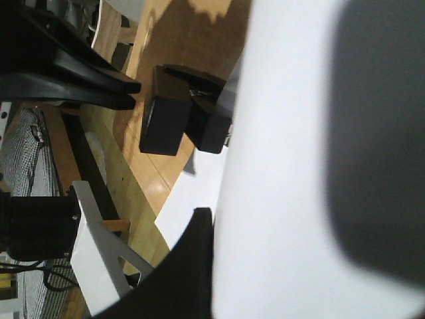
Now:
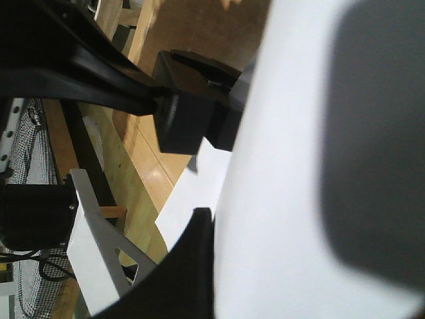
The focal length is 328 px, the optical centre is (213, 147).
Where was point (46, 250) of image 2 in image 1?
[50, 260]
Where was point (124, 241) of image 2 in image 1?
[127, 251]
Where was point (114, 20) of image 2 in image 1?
[114, 38]
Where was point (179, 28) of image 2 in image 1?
[172, 44]
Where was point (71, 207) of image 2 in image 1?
[74, 218]
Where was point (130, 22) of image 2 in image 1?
[129, 40]
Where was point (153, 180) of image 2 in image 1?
[151, 187]
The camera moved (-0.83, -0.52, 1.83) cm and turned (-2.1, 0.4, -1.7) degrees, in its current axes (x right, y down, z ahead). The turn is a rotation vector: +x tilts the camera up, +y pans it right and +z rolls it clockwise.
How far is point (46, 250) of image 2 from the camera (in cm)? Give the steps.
Same point in image 1: (50, 260)
Lens distortion: small
Corrected for the turn = (50, 260) rotated by (2.1, -0.4, 1.7) degrees = (46, 242)
Parallax in y = 242 − 250 = -8 px, too small to triangulate
Depth by eye ≈ 49.6 cm
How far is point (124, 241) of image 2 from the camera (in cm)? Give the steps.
Same point in image 1: (127, 251)
Lens distortion: small
Corrected for the turn = (127, 251) rotated by (2.1, -0.4, 1.7) degrees = (123, 236)
Parallax in y = 236 − 241 = -5 px, too small to triangulate
Depth by eye ≈ 45.9 cm
